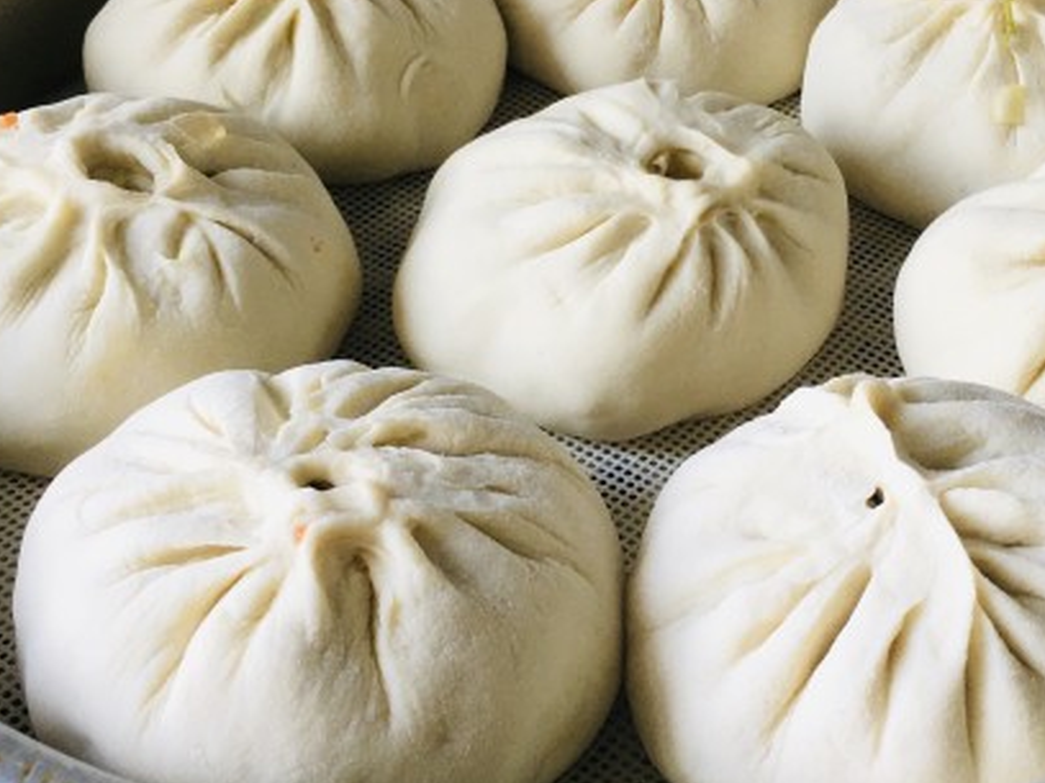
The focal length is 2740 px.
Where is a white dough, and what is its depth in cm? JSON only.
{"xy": [327, 602], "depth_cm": 48.7}
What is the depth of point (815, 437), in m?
0.518
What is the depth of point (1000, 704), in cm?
48.4
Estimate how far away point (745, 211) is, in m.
0.564
